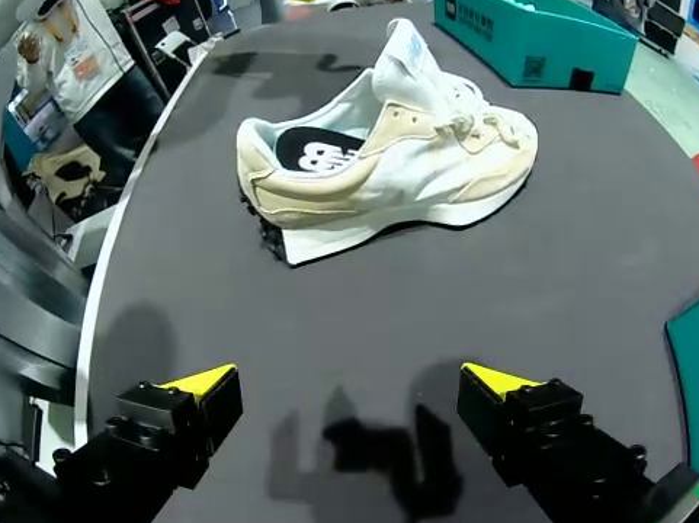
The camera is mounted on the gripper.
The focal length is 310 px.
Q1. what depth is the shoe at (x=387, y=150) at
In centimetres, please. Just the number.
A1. 20.0

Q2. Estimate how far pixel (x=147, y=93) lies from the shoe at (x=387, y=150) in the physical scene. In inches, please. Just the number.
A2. 50.2

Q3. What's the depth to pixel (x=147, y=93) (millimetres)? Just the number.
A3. 922

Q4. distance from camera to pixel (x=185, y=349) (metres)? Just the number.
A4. 0.245

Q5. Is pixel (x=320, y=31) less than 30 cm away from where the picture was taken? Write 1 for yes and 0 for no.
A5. 0

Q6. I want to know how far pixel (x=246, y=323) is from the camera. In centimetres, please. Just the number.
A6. 25.1

